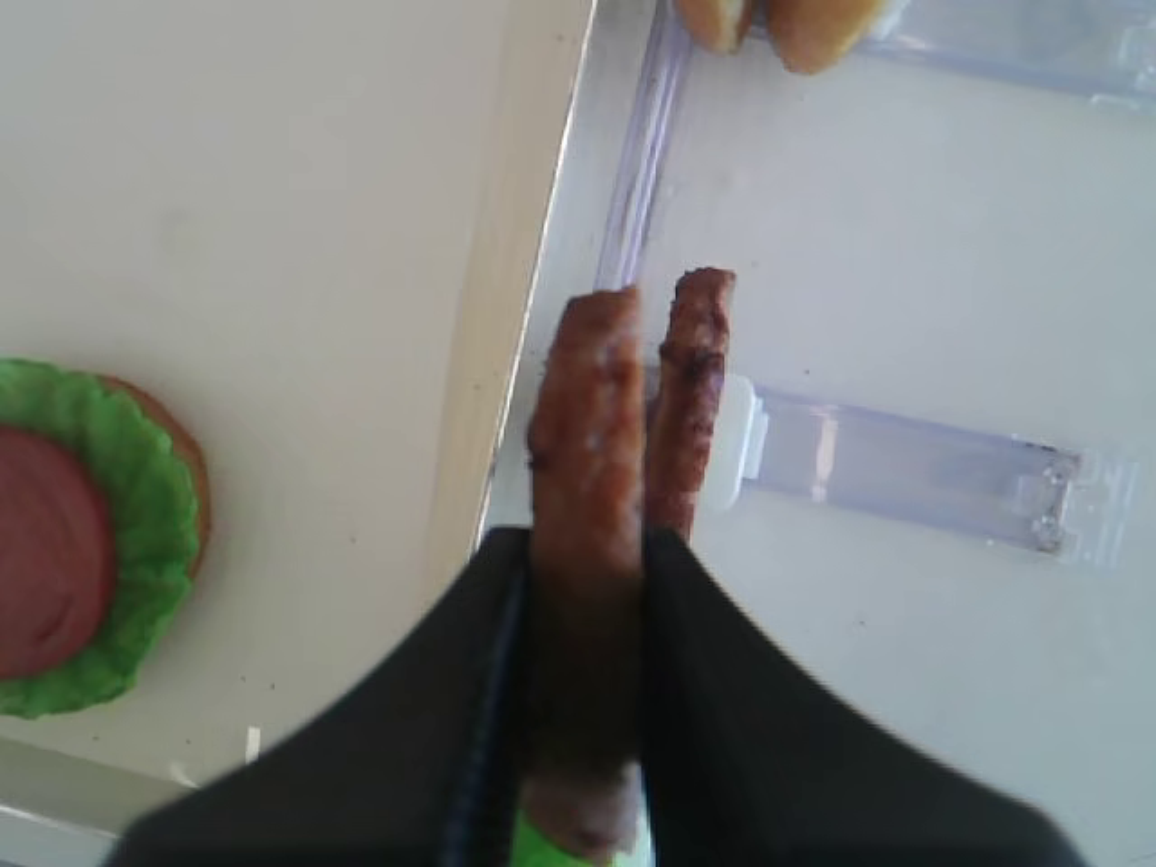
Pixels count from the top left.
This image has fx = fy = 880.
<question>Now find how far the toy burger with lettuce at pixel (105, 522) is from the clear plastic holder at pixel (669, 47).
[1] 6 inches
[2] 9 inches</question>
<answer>2</answer>
